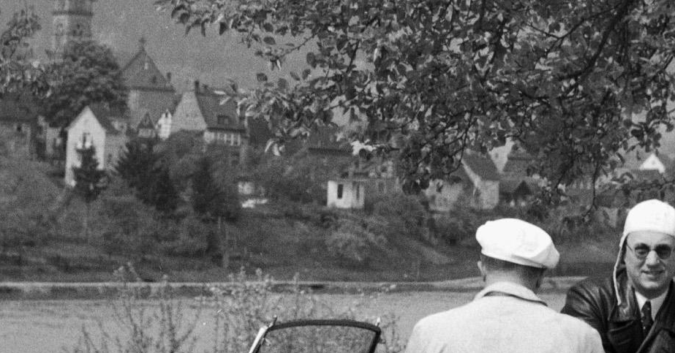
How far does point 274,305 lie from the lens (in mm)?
22455

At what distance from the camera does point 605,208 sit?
15.2 m

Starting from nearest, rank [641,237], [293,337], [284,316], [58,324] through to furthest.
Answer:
[641,237] → [293,337] → [284,316] → [58,324]

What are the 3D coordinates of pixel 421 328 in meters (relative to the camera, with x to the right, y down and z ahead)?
(0.24, 0.44, 4.42)

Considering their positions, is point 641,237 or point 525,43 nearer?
point 641,237

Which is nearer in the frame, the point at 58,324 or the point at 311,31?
the point at 311,31

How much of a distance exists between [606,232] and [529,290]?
14359 mm

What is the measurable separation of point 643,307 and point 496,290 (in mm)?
1226

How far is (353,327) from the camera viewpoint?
5.57 m

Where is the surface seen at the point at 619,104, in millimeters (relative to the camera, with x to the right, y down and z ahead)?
(2467, -627, 13349)

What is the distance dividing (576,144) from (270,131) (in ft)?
9.45

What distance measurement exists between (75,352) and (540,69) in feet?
31.7

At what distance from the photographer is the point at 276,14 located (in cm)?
1331

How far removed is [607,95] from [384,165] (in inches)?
91.1

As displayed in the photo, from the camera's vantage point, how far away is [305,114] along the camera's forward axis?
44.3 ft

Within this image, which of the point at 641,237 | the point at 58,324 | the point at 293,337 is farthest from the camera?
the point at 58,324

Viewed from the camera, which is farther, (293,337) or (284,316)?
(284,316)

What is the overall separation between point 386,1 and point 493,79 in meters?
1.25

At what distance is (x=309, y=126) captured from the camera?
13.5m

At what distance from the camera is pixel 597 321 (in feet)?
17.7

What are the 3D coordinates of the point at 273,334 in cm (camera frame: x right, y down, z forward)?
(-24, 60, 572)

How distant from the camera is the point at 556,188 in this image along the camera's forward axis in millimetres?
14105

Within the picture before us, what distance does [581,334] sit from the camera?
427cm
